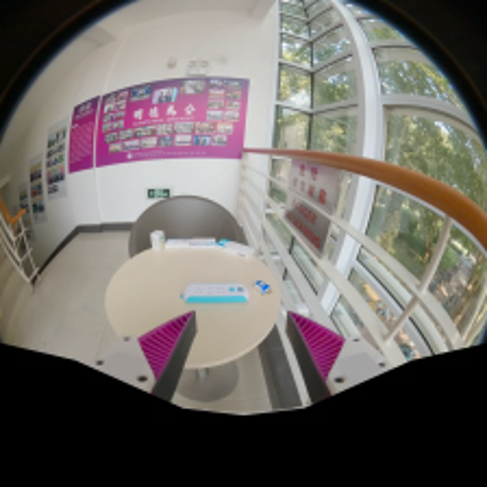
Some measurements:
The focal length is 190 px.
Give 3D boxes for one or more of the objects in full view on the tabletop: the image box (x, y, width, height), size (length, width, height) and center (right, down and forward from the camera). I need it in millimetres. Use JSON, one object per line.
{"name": "small blue packet", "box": [254, 280, 18, 16], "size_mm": [43, 34, 20], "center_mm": [66, 141, 595]}

